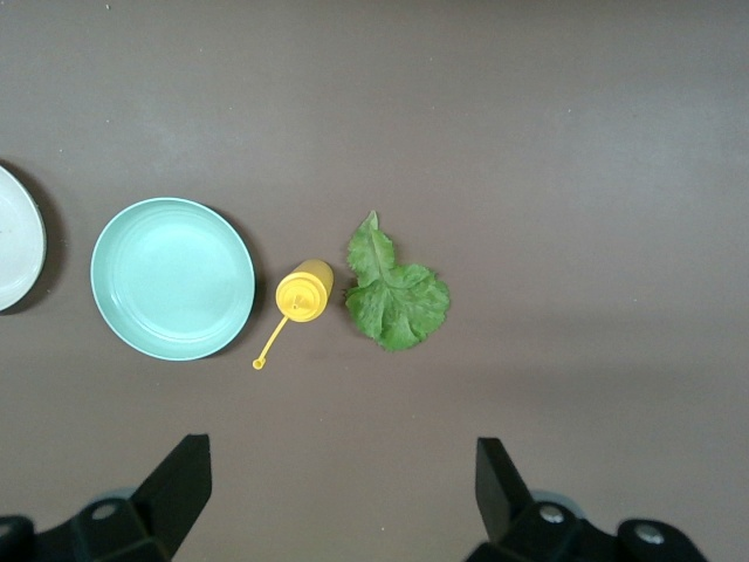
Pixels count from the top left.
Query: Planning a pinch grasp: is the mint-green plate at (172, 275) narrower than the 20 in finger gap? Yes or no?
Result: Yes.
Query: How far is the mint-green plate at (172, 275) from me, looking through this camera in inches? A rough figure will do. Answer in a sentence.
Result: In this image, the depth of the mint-green plate at (172, 275) is roughly 22 in.
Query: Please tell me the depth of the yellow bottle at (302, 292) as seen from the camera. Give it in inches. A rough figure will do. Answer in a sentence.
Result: The yellow bottle at (302, 292) lies at roughly 16 in from the camera.
